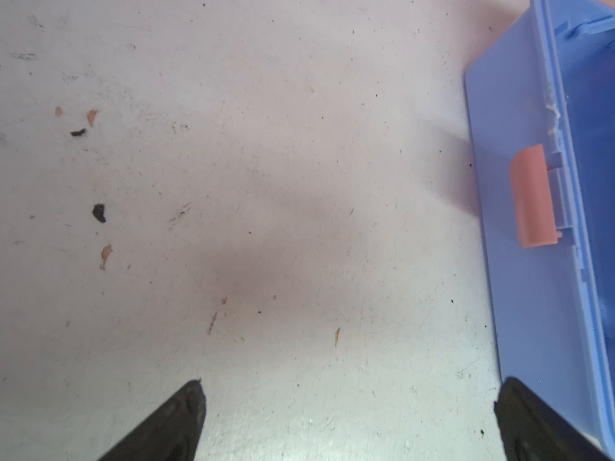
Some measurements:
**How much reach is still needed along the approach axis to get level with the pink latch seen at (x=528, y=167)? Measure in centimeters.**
8.7 centimeters

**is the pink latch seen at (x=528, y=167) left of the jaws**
No

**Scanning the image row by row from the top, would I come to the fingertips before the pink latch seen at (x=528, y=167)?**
No

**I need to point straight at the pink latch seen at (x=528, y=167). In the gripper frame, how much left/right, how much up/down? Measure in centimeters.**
9.5 centimeters right, 4.7 centimeters up

